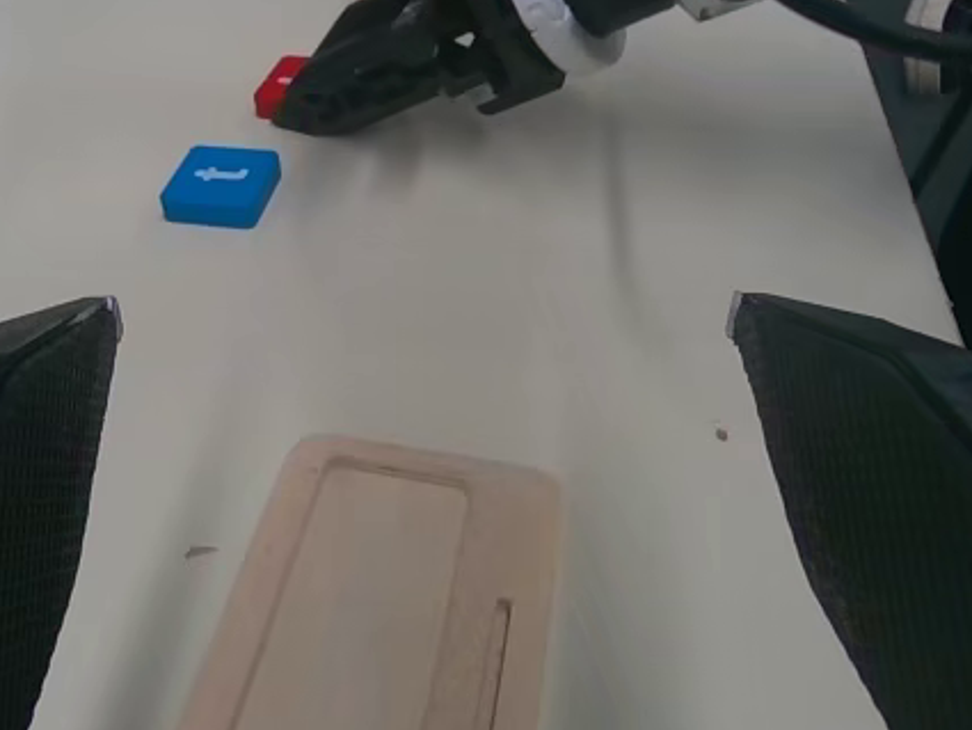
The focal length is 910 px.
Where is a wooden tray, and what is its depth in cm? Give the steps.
Position in the image: (378, 651)
Edge pixels: (224, 610), (542, 647)
Apparent span = √((542 − 224)² + (647 − 610)²) = 320 px
Actual span ≈ 6.2 cm
Depth = focal length × actual span ÷ apparent span = 910 × 6.2 ÷ 320 = 17.6 cm
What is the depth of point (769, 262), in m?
0.248
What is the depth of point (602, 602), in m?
0.176
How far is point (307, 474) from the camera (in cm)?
20.3
